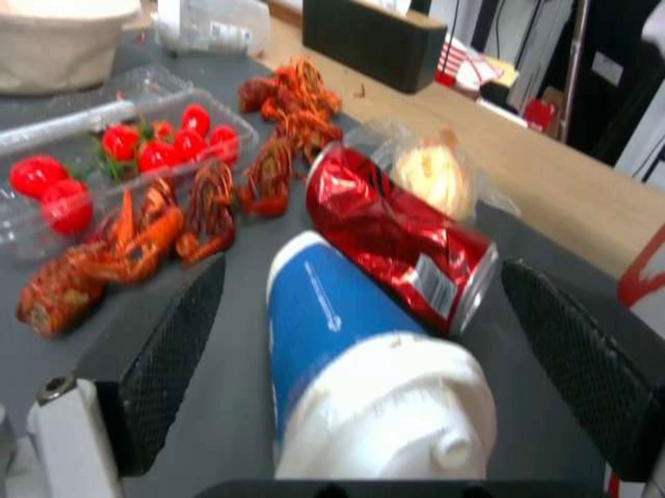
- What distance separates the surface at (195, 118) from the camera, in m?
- Approximately 0.349 metres.
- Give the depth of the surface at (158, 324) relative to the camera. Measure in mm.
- About 82 millimetres from the camera.
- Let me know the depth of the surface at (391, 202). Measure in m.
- The depth is 0.259 metres.
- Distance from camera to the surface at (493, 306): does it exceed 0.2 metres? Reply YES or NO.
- YES
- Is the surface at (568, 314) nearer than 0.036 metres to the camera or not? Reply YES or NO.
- NO
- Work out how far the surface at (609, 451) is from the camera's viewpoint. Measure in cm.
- Roughly 7.8 centimetres from the viewpoint.
